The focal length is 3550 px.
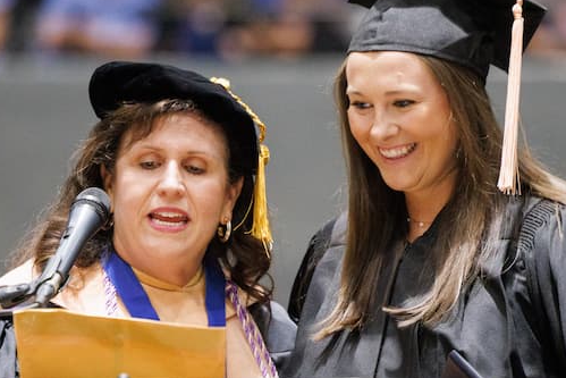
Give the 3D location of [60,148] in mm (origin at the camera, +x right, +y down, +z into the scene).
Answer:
(-830, -152, 13248)

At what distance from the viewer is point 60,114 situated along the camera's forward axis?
13.3m

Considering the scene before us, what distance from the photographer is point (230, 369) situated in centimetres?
630

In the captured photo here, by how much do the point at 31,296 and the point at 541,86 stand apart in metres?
8.38

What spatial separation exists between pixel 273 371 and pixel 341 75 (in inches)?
24.6

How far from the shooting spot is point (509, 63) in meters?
6.00

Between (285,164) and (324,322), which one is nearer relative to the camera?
(324,322)

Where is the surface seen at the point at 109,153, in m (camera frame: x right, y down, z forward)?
(-0.31, -0.06, 6.42)

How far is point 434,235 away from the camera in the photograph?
600 centimetres

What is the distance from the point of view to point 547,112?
13.2 m

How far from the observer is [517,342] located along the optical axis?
221 inches

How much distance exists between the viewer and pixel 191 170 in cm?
629

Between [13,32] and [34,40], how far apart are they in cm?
16

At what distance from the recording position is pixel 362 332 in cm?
597

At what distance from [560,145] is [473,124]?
7.31 m

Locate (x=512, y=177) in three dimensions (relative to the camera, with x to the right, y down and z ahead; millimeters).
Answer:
(368, -18, 5692)

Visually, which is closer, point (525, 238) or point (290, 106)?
point (525, 238)

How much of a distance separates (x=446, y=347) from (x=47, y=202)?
7636 mm

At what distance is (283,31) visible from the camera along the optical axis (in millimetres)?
13567

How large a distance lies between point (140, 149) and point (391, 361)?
2.42 feet
